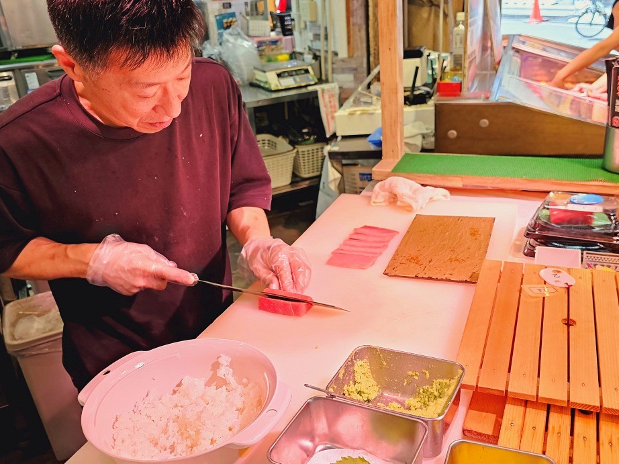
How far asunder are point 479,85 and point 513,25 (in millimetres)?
1309

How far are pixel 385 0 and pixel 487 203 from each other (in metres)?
0.83

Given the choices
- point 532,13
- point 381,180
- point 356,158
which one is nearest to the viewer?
point 381,180

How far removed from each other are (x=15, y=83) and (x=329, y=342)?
508 centimetres

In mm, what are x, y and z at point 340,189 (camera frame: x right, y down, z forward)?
(172, -241, 3102)

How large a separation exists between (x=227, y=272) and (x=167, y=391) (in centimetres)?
61

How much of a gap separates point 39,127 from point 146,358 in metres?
0.56

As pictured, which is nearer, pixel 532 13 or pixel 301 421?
pixel 301 421

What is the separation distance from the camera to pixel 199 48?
4.16 ft

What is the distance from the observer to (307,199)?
191 inches

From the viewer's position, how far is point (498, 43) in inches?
126

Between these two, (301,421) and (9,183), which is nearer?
(301,421)

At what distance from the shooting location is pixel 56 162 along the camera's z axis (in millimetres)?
1272

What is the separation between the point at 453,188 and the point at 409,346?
3.22 ft

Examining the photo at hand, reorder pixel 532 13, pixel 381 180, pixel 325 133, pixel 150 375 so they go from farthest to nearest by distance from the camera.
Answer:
pixel 325 133 → pixel 532 13 → pixel 381 180 → pixel 150 375

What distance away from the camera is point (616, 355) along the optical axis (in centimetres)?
106

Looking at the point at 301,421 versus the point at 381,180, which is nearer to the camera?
the point at 301,421

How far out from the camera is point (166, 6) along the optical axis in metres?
1.05

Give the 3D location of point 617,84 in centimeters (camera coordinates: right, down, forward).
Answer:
(101, -48, 177)

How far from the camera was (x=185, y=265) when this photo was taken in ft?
4.98

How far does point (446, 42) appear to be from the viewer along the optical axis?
3.75 metres

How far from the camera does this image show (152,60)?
3.51 ft

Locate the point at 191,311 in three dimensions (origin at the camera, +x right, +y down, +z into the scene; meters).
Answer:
(-0.33, 0.22, 1.59)
